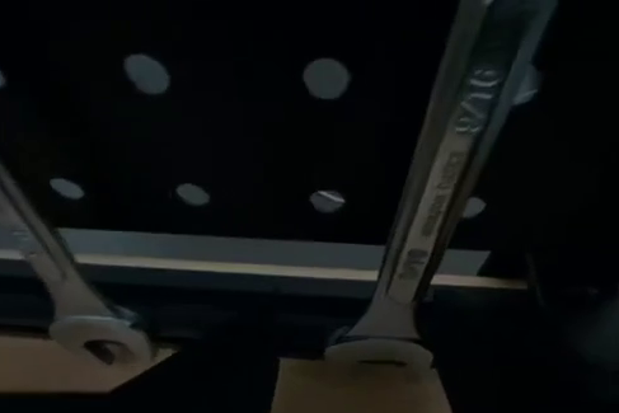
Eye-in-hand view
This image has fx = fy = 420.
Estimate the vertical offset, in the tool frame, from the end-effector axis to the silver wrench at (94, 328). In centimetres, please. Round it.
Down: 1cm.
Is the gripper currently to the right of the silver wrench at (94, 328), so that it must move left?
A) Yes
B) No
A
